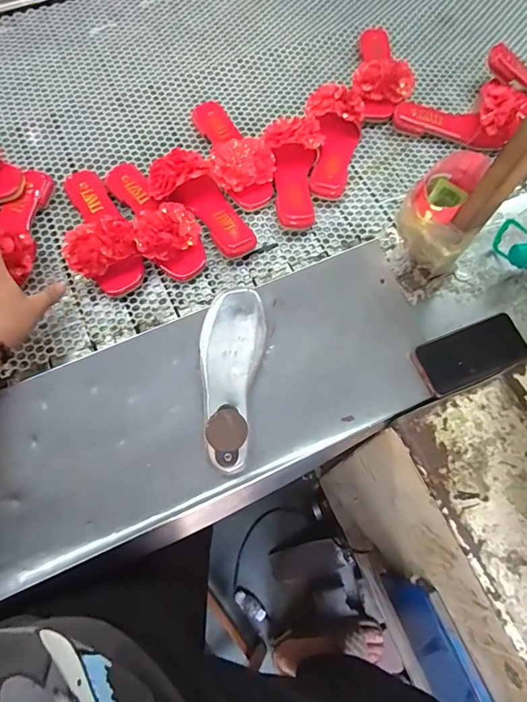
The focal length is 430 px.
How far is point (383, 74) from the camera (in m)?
0.79
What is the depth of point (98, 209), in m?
0.65
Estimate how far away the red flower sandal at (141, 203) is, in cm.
69.0
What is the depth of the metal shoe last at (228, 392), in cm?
55.3
